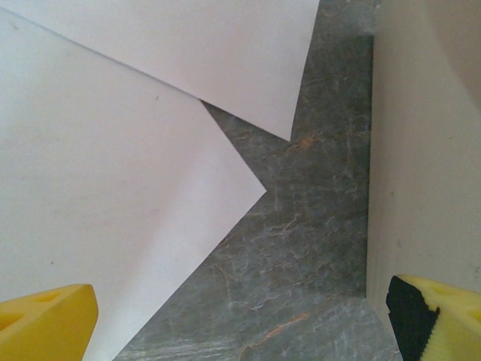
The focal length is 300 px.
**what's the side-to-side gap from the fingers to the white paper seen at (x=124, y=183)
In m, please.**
0.081 metres left.

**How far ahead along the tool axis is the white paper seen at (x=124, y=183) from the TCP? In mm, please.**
Approximately 114 millimetres.

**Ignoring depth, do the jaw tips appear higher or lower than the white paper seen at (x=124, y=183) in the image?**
Lower.

